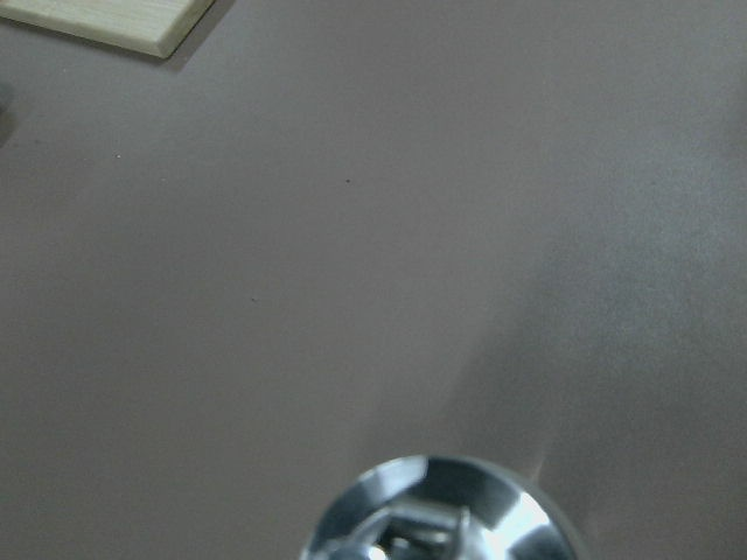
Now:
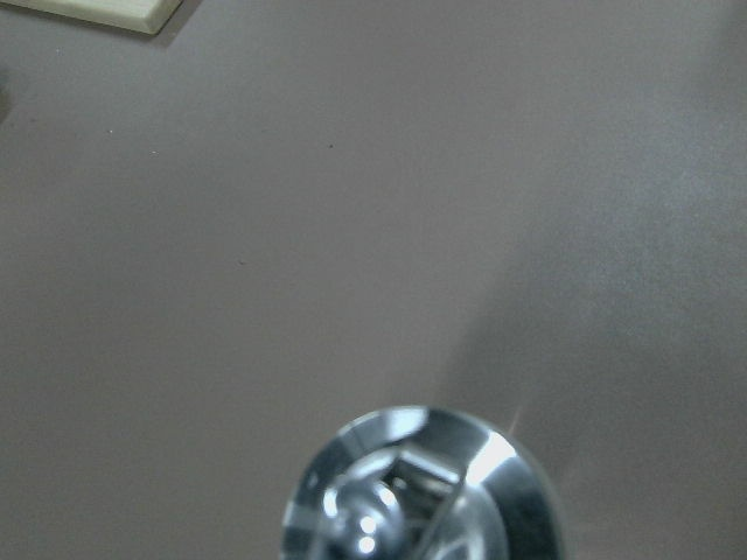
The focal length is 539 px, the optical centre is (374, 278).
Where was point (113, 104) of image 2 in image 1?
[122, 128]
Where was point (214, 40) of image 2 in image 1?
[227, 66]
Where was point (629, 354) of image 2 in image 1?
[661, 411]
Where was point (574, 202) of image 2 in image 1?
[601, 248]
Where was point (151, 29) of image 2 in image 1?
[162, 53]
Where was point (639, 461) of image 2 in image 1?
[673, 527]
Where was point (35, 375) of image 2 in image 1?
[33, 412]
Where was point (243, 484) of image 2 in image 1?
[253, 539]
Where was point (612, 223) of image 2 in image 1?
[641, 272]
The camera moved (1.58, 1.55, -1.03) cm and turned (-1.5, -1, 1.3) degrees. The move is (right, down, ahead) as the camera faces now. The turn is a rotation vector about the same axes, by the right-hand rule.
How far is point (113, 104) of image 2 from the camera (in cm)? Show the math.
In image 1: (122, 128)
Lens distortion: small
Without the rotation = (122, 128) rotated by (1.5, 1, -1.3) degrees = (128, 120)
Shift in y = 120 - 104 = 16 px
Pixels from centre = 120 - 278 = -158 px
Depth = (focal length * move down - pixels from centre * move ahead) / shift = (539 * 1.55 - (-158) * (-1.03)) / 16 = (835.45 - 162.74) / 16 = 672.71 / 16 = 42.0 cm
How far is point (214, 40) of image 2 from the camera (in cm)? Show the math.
In image 1: (227, 66)
Lens distortion: small
Without the rotation = (227, 66) rotated by (1.5, 1, -1.3) degrees = (231, 54)
Shift in x = 231 - 214 = 17 px
Pixels from centre = 231 - 374 = -143 px
Depth = (focal length * move right - pixels from centre * move ahead) / shift = (539 * 1.58 - (-143) * (-1.03)) / 17 = (851.62 - 147.29) / 17 = 704.33 / 17 = 41.4 cm
